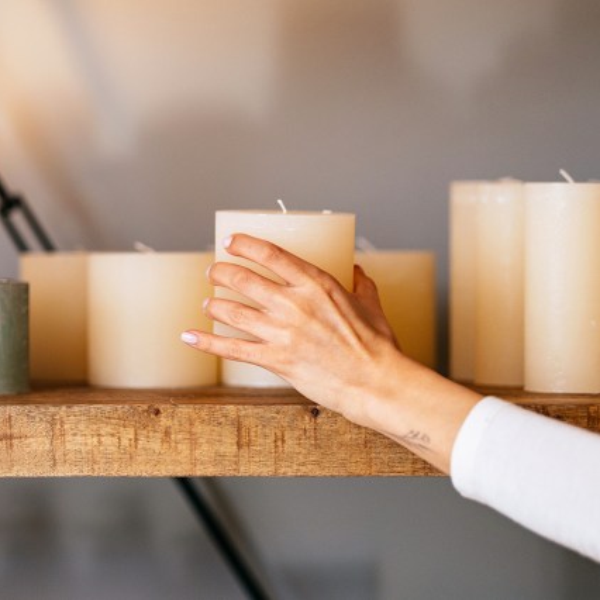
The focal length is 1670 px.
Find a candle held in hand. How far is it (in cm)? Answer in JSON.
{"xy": [296, 240], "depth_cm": 118.1}
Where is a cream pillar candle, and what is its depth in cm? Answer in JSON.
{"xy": [572, 288], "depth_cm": 122.0}
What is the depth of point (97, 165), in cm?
148.1
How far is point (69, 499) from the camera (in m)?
1.50
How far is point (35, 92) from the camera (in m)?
1.48
